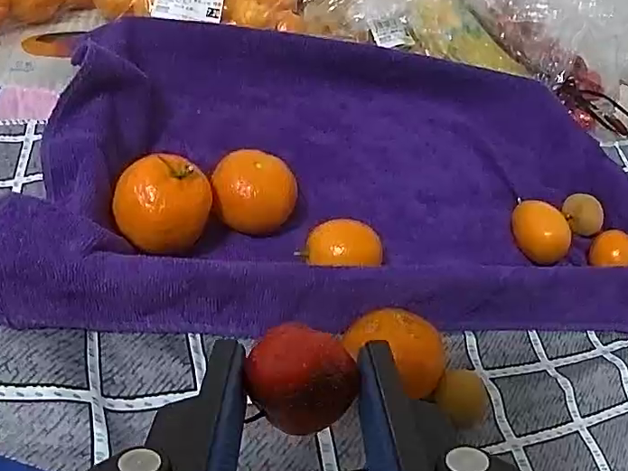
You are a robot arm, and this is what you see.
### Determine whether the small yellowish fruit at (461,398) must move left or right to become horizontally centred in the image.
left

### Moving the small yellowish fruit at (461,398) toward the dark red apple at (301,377): is that a move to the left or to the right in this view?
left

### To get to the purple towel at (337,122), which way along the depth axis does the small yellowish fruit at (461,398) move, closer to the camera or farther from it?
farther

### To drag the purple towel at (337,122) across to the dark red apple at (301,377), does it go up or down in the image?
down

### On the image's horizontal axis, does the purple towel at (337,122) fall left or right of the small yellowish fruit at (461,398)?
left

### On screen, must the small yellowish fruit at (461,398) move down or up to reach the purple towel at (337,122)?
up

